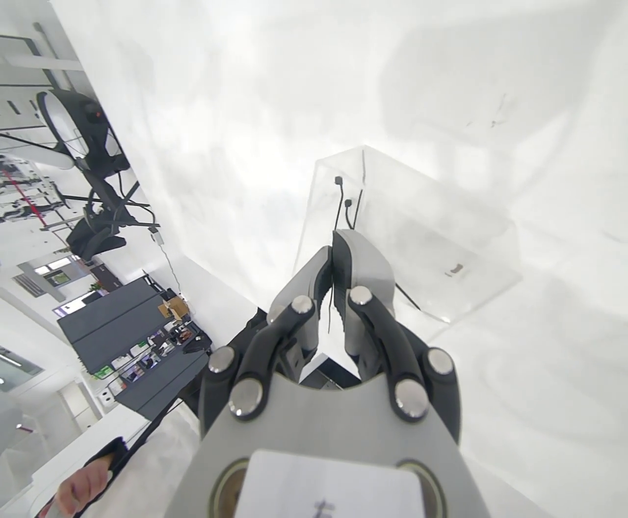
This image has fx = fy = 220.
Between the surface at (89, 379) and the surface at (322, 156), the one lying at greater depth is the surface at (89, 379).
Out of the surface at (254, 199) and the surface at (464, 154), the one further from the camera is the surface at (254, 199).
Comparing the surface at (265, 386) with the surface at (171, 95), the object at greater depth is the surface at (171, 95).
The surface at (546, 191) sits 4 in from the camera.
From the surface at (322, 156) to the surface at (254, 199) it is 4 in.
